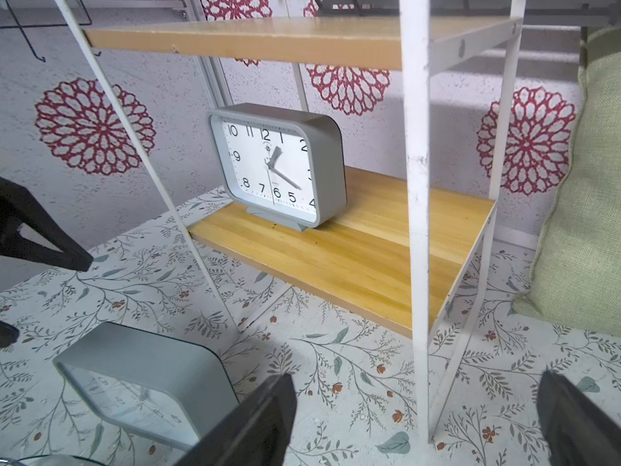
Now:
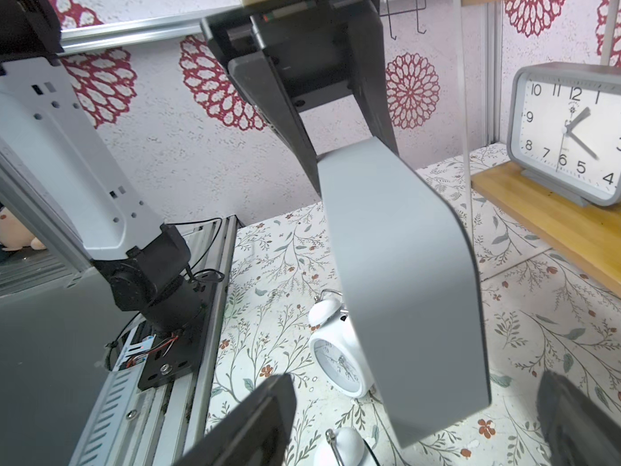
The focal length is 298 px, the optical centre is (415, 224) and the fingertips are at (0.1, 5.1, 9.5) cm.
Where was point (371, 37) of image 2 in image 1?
out of view
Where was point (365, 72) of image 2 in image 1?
out of view
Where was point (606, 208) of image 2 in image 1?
[319, 228]
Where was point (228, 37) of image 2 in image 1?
out of view
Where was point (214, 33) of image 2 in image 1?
out of view
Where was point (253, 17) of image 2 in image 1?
out of view
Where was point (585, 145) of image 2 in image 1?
[287, 178]
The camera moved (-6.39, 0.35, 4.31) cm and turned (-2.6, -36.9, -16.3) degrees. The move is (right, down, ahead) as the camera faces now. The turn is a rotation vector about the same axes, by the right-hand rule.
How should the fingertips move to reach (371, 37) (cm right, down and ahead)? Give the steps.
Same point in image 1: out of view, so can't triangulate
Estimated depth ≈ 16.4 cm
Right of the camera ≈ -2.5 cm
Down from the camera ≈ -9.6 cm
Offset = (right, down, depth) − fingertips = (-2.5, -9.6, 16.4) − (0.1, 5.1, 9.5) = (-2.6, -14.7, 6.9) cm
Between the fingers? no
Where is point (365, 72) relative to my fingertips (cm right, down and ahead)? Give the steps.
Same point in image 1: out of view, so can't triangulate
Estimated depth ≈ 17.0 cm
Right of the camera ≈ -2.9 cm
Down from the camera ≈ -8.1 cm
Offset = (right, down, depth) − fingertips = (-2.9, -8.1, 17.0) − (0.1, 5.1, 9.5) = (-3.0, -13.2, 7.5) cm
Between the fingers? no
